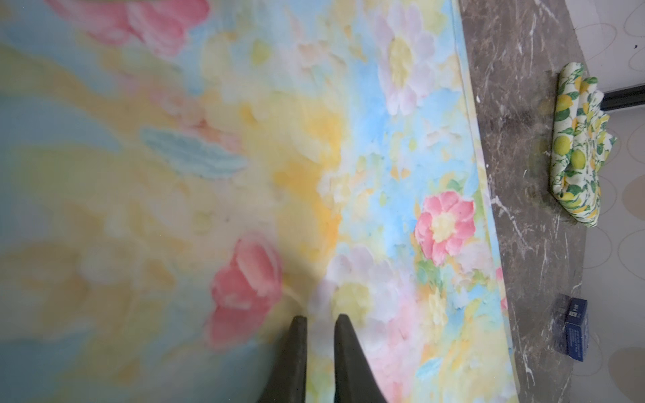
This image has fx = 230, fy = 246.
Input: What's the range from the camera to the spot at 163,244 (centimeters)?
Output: 6.5cm
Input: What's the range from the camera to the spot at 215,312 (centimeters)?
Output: 7.2cm
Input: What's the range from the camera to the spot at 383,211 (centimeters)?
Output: 11.9cm
